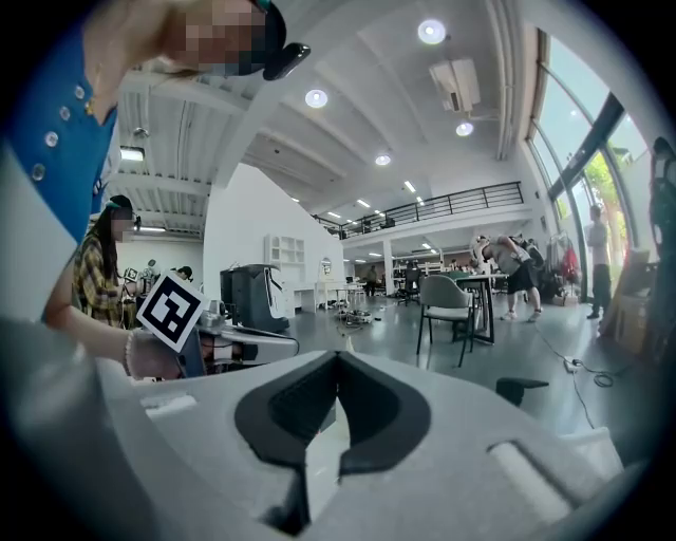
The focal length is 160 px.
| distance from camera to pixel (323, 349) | 1.76 meters. |
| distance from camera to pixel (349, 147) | 5.32 meters. |
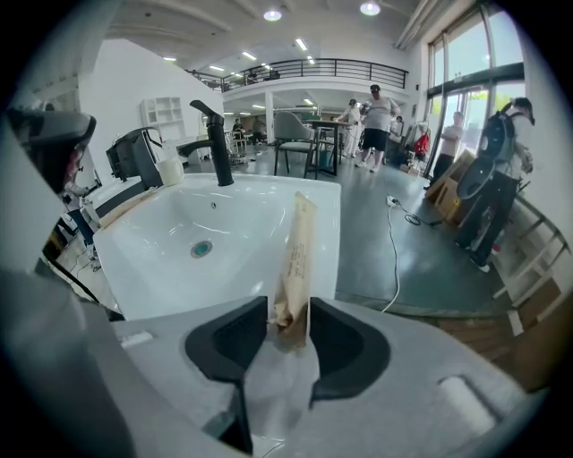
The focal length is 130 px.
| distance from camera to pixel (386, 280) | 0.63 meters. |
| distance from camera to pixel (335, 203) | 0.25 meters. |
